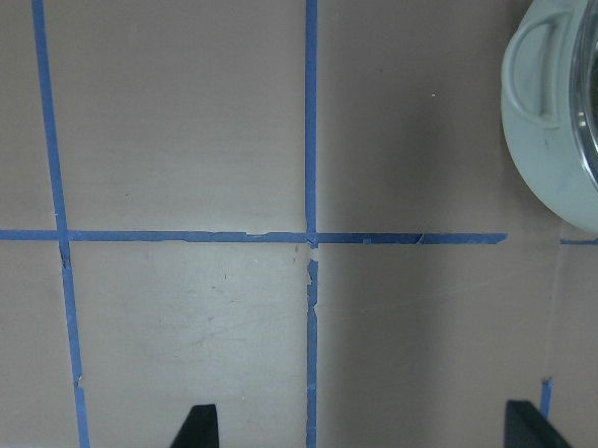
| offset from gripper axis to the pot seen at (546, 152) | 146 millimeters to the right, then 103 millimeters up |
| the pot seen at (546, 152) forward separation from fingertips along the tool axis | 186 millimeters |
